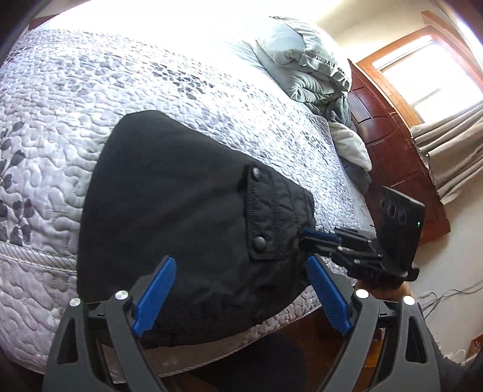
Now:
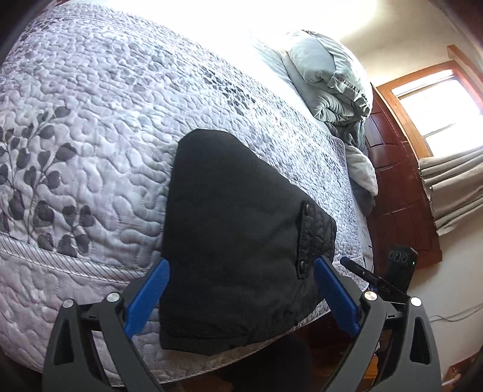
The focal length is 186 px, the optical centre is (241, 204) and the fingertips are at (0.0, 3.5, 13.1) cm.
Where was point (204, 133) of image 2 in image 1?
[132, 116]
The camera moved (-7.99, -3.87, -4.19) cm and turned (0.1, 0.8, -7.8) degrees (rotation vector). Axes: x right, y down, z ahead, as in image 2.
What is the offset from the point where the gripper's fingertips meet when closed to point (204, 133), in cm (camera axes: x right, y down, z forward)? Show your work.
In image 1: (132, 116)
Lens distortion: too large to triangulate
Depth by eye ≈ 22.5 cm
Right of the camera ≈ -4.8 cm
Down from the camera ≈ -9.2 cm
Offset = (right, down, depth) − fingertips = (-4.8, -9.2, 22.5) − (0.0, 3.5, 13.1) = (-4.8, -12.7, 9.4) cm
Would the fingertips close on that exact spot? no
